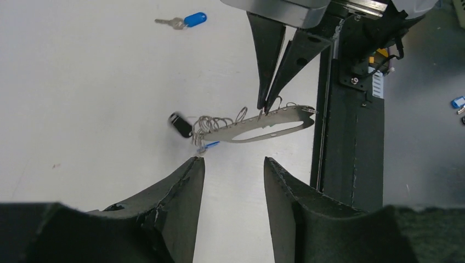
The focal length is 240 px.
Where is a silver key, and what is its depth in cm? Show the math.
Pixel: (175, 23)
Endpoints: (157, 23), (183, 23)
Size in pixels = 183 - 157 = 26 px
Actual size: about 4.9 cm
Depth = focal length * actual size / size in pixels = 240 * 4.9 / 26 = 45.2 cm
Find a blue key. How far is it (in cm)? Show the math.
Pixel: (196, 18)
Endpoints: (184, 23), (206, 16)
Size in pixels = sqrt((206 - 184)^2 + (23 - 16)^2) = 23 px
Actual size: about 4.6 cm
Depth = focal length * actual size / size in pixels = 240 * 4.6 / 23 = 48.0 cm
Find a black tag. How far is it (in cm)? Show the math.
Pixel: (178, 123)
Endpoints: (171, 114), (191, 135)
Size in pixels = sqrt((191 - 171)^2 + (135 - 114)^2) = 29 px
Actual size: about 5.1 cm
Depth = focal length * actual size / size in pixels = 240 * 5.1 / 29 = 42.2 cm
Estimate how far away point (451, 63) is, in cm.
59.9
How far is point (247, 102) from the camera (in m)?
0.444
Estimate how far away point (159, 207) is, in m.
0.072
